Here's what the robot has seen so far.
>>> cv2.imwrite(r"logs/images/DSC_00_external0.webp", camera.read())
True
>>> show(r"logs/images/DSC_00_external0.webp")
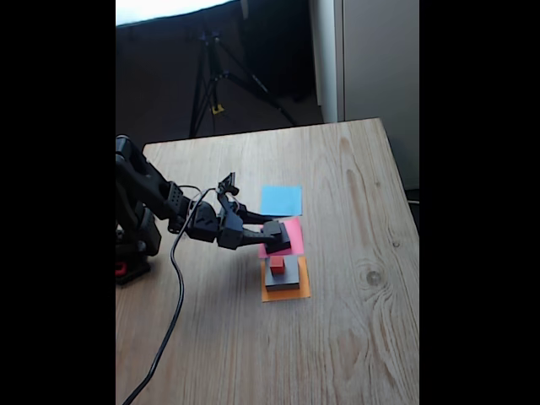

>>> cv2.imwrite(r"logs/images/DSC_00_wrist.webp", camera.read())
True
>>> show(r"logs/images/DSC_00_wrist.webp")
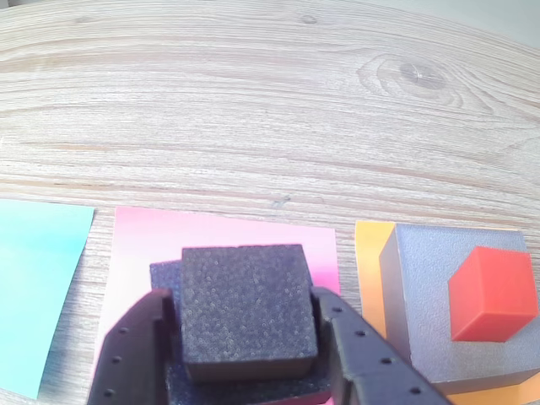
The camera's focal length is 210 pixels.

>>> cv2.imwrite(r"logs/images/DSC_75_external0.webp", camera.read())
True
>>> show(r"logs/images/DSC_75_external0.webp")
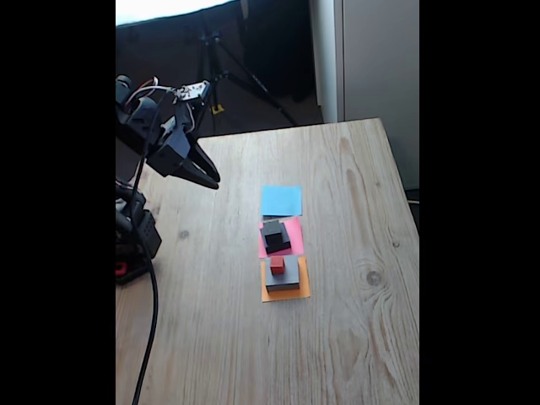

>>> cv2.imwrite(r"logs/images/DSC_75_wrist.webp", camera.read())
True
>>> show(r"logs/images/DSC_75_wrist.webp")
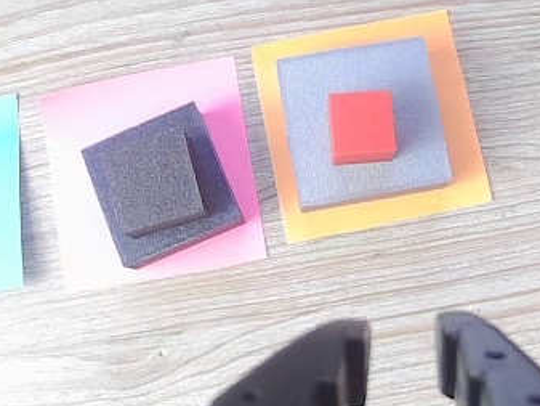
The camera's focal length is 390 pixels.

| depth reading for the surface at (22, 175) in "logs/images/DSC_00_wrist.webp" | 21.3 cm |
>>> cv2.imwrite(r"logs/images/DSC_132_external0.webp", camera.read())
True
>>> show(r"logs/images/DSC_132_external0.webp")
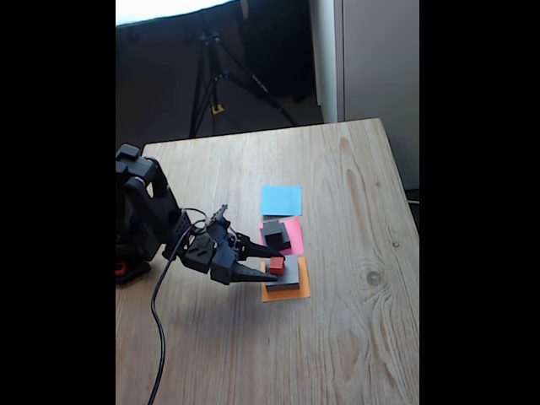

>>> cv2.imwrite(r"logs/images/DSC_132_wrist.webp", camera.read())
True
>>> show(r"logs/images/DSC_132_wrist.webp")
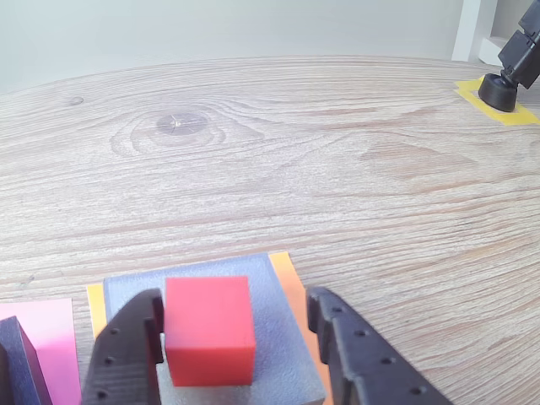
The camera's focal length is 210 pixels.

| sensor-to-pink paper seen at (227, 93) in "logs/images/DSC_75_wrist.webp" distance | 32.6 cm |
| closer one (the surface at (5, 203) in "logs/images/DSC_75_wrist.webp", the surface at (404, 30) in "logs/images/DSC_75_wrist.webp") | The surface at (404, 30) in "logs/images/DSC_75_wrist.webp" |
